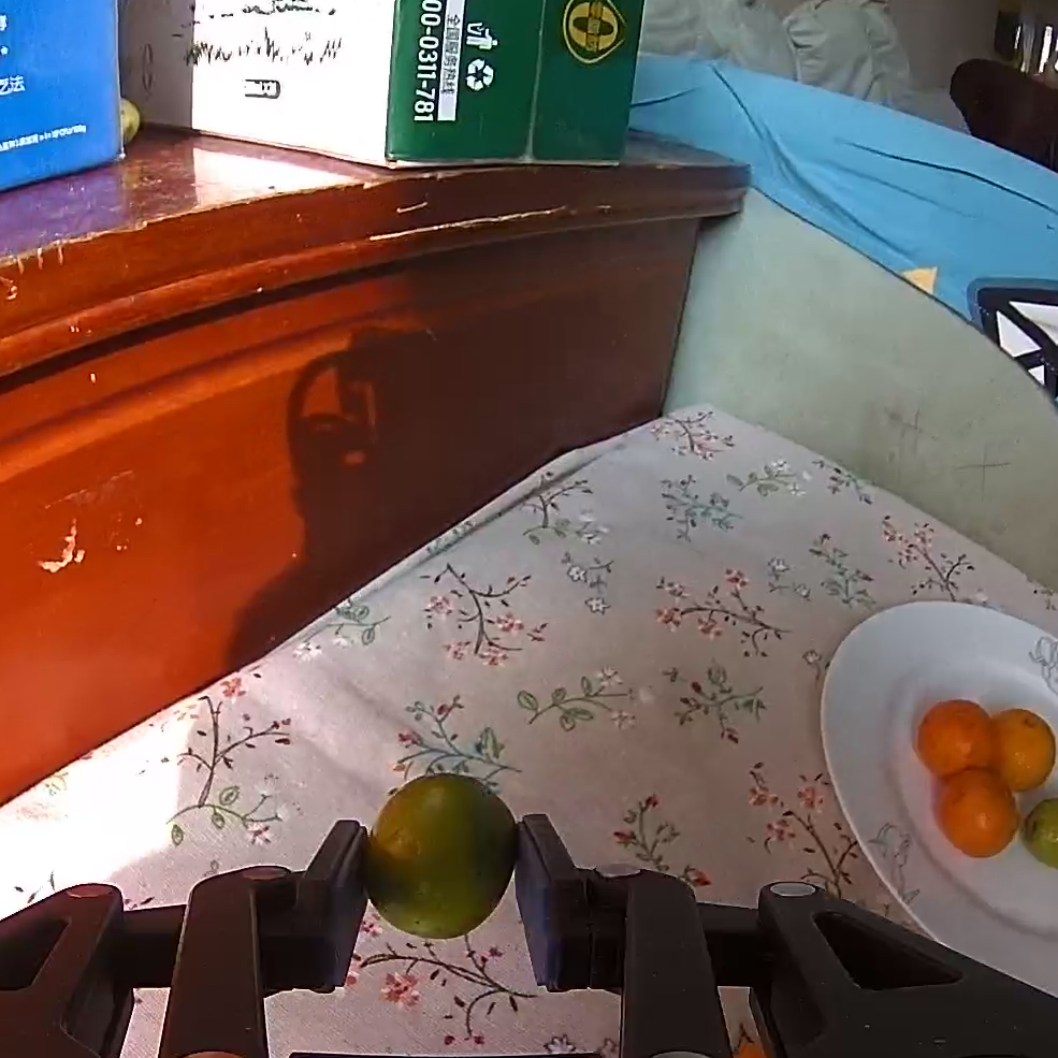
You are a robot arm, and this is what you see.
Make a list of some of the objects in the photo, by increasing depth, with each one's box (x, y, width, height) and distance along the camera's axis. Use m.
1. orange fruit: [936, 769, 84, 89], 0.233 m
2. orange fruit: [992, 709, 64, 83], 0.254 m
3. orange fruit: [915, 699, 82, 79], 0.256 m

